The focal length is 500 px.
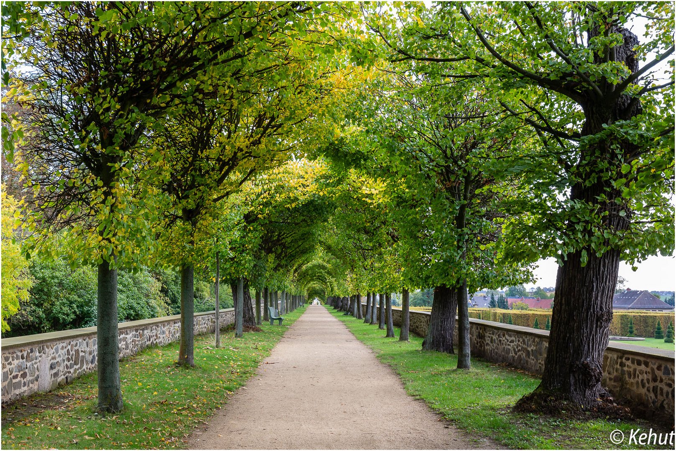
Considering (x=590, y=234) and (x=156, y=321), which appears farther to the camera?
(x=156, y=321)

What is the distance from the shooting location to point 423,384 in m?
10.7

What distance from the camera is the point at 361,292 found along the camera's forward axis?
93.0 feet

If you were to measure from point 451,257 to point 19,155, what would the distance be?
8.24 m

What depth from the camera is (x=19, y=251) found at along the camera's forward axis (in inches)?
629

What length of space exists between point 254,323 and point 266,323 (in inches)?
261

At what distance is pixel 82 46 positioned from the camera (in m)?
6.93

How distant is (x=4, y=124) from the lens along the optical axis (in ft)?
13.5

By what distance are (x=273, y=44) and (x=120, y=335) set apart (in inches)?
343

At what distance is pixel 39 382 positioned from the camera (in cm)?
850

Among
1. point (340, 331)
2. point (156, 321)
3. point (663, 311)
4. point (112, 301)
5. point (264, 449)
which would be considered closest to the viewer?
point (264, 449)

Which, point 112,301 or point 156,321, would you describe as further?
point 156,321

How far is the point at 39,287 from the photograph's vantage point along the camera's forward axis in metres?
24.3

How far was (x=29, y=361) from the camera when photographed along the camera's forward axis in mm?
8250

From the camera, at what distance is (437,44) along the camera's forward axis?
7.59m

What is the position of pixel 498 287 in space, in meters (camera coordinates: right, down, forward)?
(3.93, 1.50, 12.15)

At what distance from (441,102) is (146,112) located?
490 centimetres

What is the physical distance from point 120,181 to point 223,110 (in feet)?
8.78

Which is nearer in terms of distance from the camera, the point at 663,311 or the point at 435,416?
the point at 435,416

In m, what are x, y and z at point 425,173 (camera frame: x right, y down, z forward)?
(1.78, -1.06, 10.12)

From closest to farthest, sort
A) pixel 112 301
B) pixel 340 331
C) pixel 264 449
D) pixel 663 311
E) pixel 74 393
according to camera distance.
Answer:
pixel 264 449, pixel 112 301, pixel 74 393, pixel 340 331, pixel 663 311

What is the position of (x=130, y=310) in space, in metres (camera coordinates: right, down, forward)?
(-11.95, 4.90, 28.70)

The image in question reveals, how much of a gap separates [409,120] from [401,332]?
12167mm
